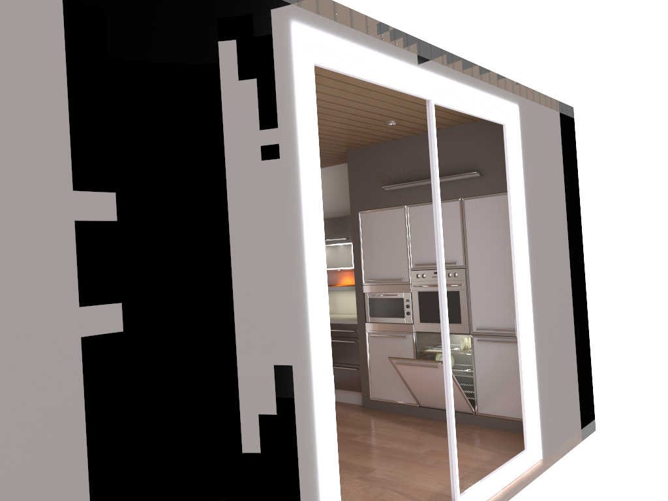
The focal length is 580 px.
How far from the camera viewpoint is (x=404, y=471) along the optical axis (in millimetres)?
4183

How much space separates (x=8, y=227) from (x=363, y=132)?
3944mm

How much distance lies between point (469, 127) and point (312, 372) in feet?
10.9

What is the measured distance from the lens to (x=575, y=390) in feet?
15.9

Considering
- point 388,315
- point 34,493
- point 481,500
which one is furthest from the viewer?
point 388,315

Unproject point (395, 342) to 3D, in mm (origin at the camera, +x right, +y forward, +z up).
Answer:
(611, 5735, -915)

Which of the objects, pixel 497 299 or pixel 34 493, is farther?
pixel 497 299

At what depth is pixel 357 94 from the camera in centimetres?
403

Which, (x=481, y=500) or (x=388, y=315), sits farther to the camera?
(x=388, y=315)

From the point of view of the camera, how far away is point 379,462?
14.5ft

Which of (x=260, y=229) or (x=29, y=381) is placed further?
(x=260, y=229)

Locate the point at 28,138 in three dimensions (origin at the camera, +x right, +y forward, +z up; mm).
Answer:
(-893, 1691, 327)

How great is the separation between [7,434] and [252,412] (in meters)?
0.88

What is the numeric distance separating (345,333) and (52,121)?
187 inches

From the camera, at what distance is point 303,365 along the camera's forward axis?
2479mm

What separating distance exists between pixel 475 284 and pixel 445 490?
1.91 metres

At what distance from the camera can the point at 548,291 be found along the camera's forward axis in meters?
4.54

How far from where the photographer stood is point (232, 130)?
226 cm

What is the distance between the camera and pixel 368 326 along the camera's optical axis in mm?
5951

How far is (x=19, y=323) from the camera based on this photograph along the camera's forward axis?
165cm

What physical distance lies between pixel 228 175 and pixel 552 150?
134 inches

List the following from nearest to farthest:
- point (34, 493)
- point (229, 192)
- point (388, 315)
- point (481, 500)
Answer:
1. point (34, 493)
2. point (229, 192)
3. point (481, 500)
4. point (388, 315)

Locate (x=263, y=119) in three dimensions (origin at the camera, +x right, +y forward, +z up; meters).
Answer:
(-0.29, 2.39, 0.54)
